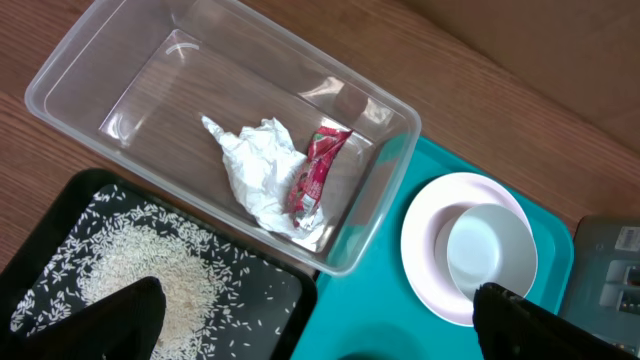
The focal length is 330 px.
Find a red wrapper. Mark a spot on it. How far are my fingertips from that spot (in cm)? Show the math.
Where the fingertips would meet: at (317, 296), depth ≈ 9.5 cm
Red wrapper: at (330, 138), depth ≈ 39.6 cm
Forward = object depth - fingertip depth = 39.6 - 9.5 = 30.1 cm
Right of the fingertips ≈ 1.3 cm
Down from the fingertips ≈ -8.6 cm
Distance = √(forward² + right² + down²) = √(30.1² + 1.3² + (-8.6)²) = 31.3 cm
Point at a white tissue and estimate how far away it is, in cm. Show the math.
Pixel: (263, 160)
Edge pixels: (234, 194), (301, 164)
Size in the image = √((301 - 234)² + (194 - 164)²) = 73 px
Real size ≈ 8.3 cm
Depth = focal length × real size / size in the image = 330 × 8.3 / 73 = 37.5 cm
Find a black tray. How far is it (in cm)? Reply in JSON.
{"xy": [21, 274], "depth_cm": 31.5}
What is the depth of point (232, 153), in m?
0.339
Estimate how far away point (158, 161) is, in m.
0.366
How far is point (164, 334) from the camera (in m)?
0.337
